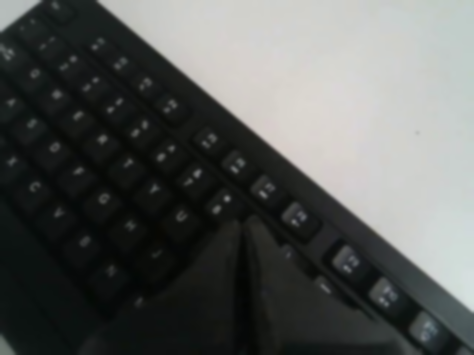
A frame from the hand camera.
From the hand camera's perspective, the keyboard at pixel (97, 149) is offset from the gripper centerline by 16 mm up.
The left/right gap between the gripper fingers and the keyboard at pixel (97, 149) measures 70 mm to the left.
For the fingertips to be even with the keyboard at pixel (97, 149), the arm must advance 73 mm.
